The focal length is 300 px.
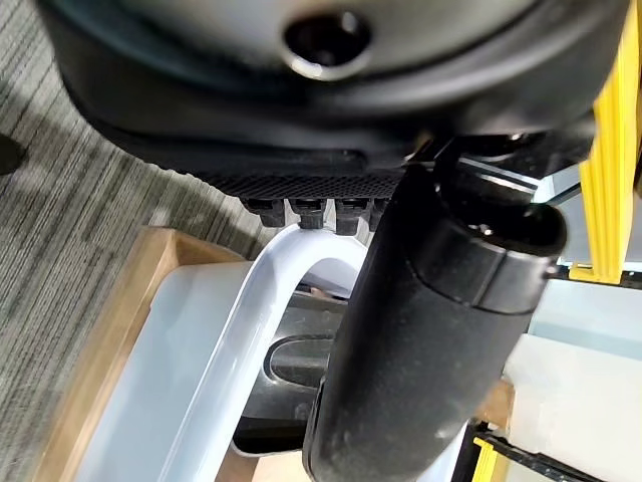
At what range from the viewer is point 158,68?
44 millimetres

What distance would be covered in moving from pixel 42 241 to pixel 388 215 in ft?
1.958

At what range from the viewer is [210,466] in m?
0.185

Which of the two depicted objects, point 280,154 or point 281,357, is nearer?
point 280,154

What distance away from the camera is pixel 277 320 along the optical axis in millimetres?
202

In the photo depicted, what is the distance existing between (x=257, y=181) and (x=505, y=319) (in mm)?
76

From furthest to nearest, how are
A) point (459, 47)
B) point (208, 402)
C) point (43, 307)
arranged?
1. point (43, 307)
2. point (208, 402)
3. point (459, 47)

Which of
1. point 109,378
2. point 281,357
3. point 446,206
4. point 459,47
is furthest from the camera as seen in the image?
point 109,378

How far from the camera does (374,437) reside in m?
0.081

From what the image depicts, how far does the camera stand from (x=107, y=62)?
0.044 m

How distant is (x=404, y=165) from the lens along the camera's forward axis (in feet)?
0.230

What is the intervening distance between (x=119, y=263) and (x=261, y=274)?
0.455 m

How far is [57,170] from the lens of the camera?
0.459m

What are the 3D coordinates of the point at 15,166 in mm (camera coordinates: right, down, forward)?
(-454, -123, 425)

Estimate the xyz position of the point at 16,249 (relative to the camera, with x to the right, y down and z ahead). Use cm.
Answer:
(-46.6, -0.5, 43.9)

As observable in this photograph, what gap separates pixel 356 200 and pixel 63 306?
578mm

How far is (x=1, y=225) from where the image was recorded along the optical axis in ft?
1.395

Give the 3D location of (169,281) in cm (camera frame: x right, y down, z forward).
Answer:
(-22.8, 4.0, 41.7)

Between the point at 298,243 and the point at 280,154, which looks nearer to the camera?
the point at 280,154

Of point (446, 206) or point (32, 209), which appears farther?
point (32, 209)

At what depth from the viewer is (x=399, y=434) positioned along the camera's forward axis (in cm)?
7.9

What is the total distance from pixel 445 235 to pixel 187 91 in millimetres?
51
